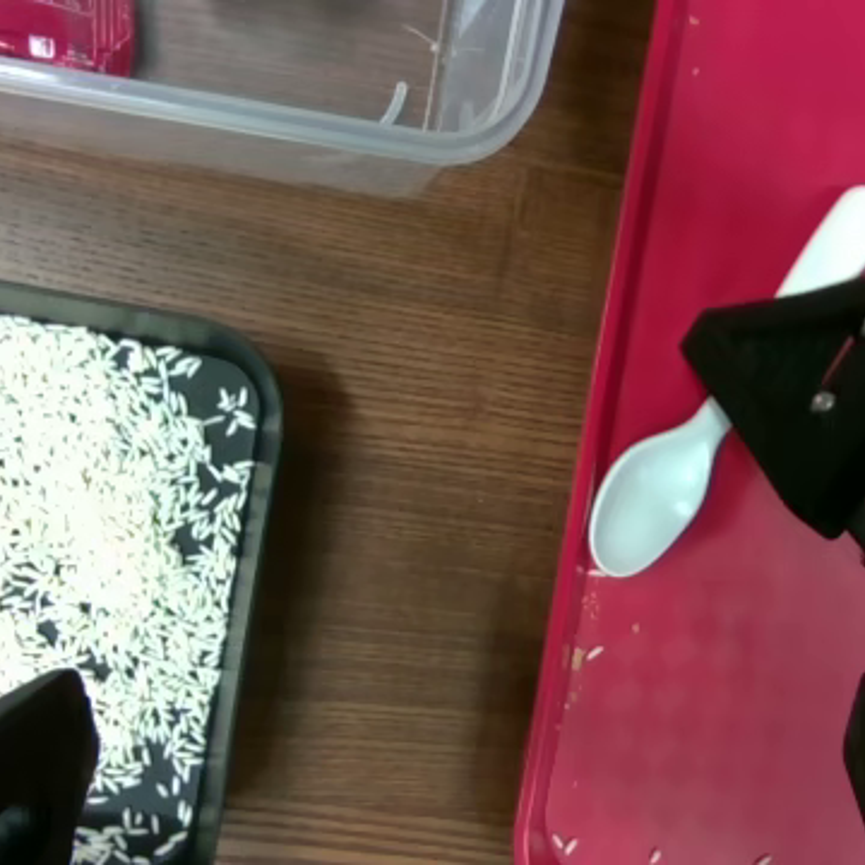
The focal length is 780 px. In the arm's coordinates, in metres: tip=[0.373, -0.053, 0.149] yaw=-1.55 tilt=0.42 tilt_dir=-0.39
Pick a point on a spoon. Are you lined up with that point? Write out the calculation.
Spoon: at (654, 484)
Where the gripper would land: (386, 503)
Offset right in the picture ≈ 0.088 m
Offset up in the picture ≈ 0.006 m
Picture right, in the arm's axes = (cos(yaw), sin(yaw)) = (cos(-1.55), sin(-1.55)) = (0.021, -1.000)
Picture up, in the arm's axes = (-sin(yaw), cos(yaw)) = (1.000, 0.021)
Move = offset right * picture right + offset up * picture up = 0.088 * (0.021, -1.000) + 0.006 * (1.000, 0.021) = (0.008, -0.088) m
New position = tip + move = (0.373, -0.053) + (0.008, -0.088) = (0.381, -0.141) m
Length of the move = sqrt(0.008^2 + (-0.088)^2) = 0.088 m
Lined up (within 0.02 m)? 0.088 >= 0.02, so no
